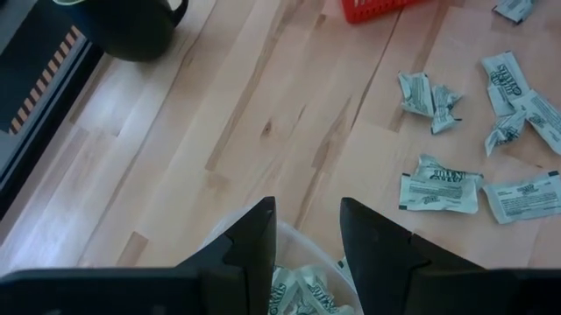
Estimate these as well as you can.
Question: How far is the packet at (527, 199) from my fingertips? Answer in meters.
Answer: It's 0.233 meters.

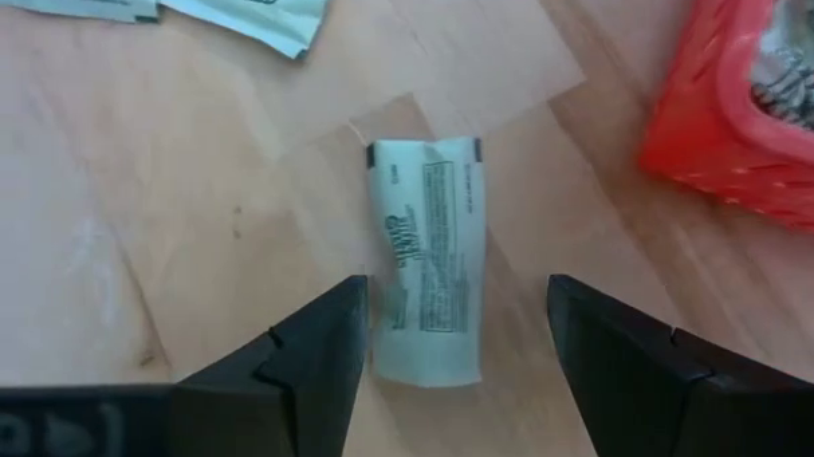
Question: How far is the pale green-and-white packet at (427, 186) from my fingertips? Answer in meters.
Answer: It's 0.030 meters.

